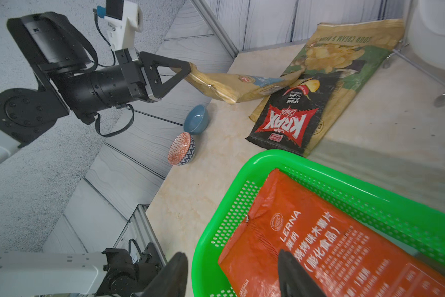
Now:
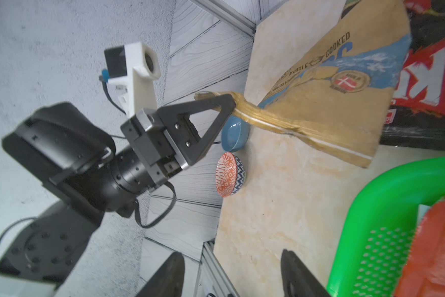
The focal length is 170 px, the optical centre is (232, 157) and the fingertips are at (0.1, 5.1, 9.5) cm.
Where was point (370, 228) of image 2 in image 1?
[246, 179]
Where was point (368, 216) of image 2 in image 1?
[247, 173]
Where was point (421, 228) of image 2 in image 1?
[265, 183]
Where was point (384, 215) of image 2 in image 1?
[253, 174]
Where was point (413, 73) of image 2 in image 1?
[294, 121]
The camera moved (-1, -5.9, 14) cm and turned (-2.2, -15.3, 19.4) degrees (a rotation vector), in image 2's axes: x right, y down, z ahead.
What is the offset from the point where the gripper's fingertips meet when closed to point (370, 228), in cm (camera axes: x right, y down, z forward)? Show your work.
Match in image 1: (246, 179)
Lens distortion: small
Corrected for the turn = (246, 179) rotated by (2.2, 15.3, -19.4) degrees = (299, 159)
Disparity in x = 299 - 370 = -71 px
Pixels from centre = 299 - 232 = 67 px
Depth = (focal length · move right - pixels from centre · move ahead) / disparity = (170 · (-1) - 67 · 14) / (-71) = (-170 - 938) / (-71) = -1108 / (-71) = 15.6 cm
Right of the camera ≈ 12.7 cm
Down from the camera ≈ 6.0 cm
From the fingertips = (right, down, depth) - fingertips = (12.7, 6.0, 15.6) - (0.1, 5.1, 9.5) = (12.6, 0.9, 6.1) cm
Between the fingers? no
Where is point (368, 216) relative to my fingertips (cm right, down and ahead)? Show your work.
Match in image 1: (247, 173)
Lens distortion: small
Corrected for the turn = (247, 173) rotated by (2.2, 15.3, -19.4) degrees = (298, 153)
Disparity in x = 298 - 368 = -70 px
Pixels from centre = 298 - 232 = 66 px
Depth = (focal length · move right - pixels from centre · move ahead) / disparity = (170 · (-1) - 66 · 14) / (-70) = (-170 - 924) / (-70) = -1094 / (-70) = 15.6 cm
Right of the camera ≈ 12.5 cm
Down from the camera ≈ 5.0 cm
From the fingertips = (right, down, depth) - fingertips = (12.5, 5.0, 15.6) - (0.1, 5.1, 9.5) = (12.4, -0.1, 6.1) cm
Between the fingers? no
